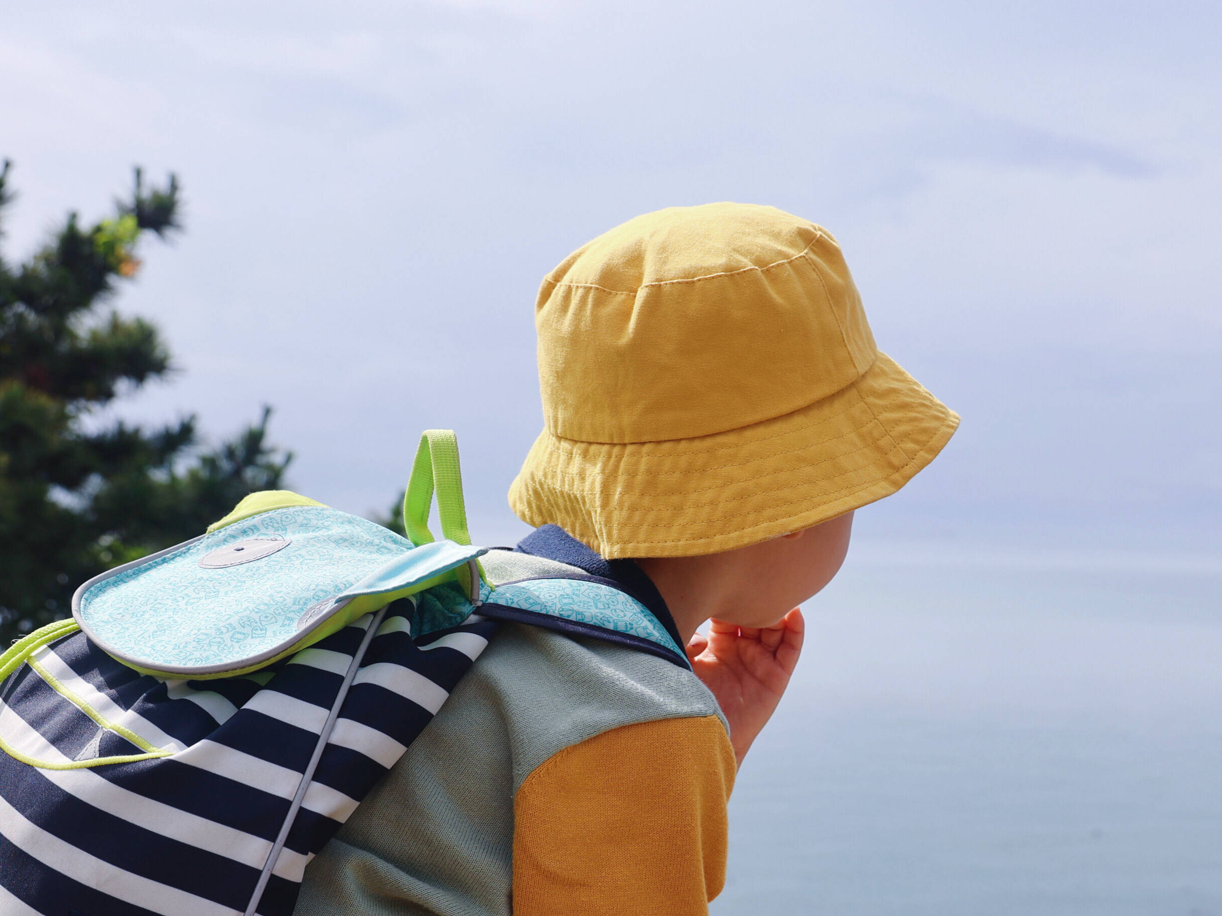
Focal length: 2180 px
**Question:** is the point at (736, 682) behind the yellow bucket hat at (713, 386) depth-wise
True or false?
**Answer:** true

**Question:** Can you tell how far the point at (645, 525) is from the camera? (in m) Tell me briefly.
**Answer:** The point at (645, 525) lies at roughly 1.289 m from the camera.

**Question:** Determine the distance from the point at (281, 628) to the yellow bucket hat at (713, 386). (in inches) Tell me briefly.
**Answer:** distance from the point at (281, 628) to the yellow bucket hat at (713, 386) is roughly 11.9 in

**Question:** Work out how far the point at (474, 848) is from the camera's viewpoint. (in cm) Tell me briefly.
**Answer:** The distance between the lens and the point at (474, 848) is 118.6 cm.

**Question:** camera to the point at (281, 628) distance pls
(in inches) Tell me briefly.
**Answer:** Relative to the camera, the point at (281, 628) sits at a depth of 45.1 in.

